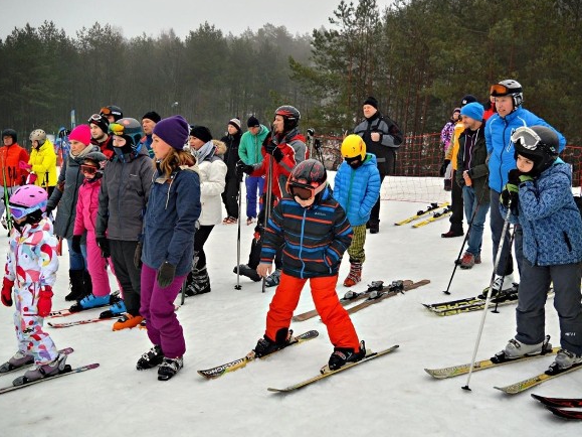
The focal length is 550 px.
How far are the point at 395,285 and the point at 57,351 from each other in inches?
148

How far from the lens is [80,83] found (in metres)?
52.6

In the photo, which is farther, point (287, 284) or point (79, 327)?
point (79, 327)

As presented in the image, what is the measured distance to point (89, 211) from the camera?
6.33 meters

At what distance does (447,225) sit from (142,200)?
6788mm

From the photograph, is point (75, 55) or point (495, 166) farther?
point (75, 55)

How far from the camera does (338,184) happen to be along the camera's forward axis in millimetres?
6739

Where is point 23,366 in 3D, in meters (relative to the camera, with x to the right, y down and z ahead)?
(-2.32, 1.28, 4.90)

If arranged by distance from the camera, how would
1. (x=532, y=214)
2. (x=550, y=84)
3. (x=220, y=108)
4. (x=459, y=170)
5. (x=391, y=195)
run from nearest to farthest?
(x=532, y=214) → (x=459, y=170) → (x=391, y=195) → (x=550, y=84) → (x=220, y=108)

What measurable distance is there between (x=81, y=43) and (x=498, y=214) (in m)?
58.5

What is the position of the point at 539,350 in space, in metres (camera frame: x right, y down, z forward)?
(2.04, 1.09, 4.53)

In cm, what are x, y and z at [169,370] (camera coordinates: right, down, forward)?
(-99, 123, 456)

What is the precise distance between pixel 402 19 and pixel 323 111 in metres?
6.53

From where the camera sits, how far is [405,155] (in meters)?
25.4

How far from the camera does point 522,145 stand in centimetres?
407

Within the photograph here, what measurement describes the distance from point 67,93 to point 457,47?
3419 centimetres

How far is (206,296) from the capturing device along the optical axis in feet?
23.3

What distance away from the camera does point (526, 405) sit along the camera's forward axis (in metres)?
3.75

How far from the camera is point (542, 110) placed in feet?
76.1

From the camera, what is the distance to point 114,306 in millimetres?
6420

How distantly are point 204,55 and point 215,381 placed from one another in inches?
1898

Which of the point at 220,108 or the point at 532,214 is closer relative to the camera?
the point at 532,214

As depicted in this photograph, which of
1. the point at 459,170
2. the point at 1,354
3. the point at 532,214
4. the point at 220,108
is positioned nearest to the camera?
the point at 532,214
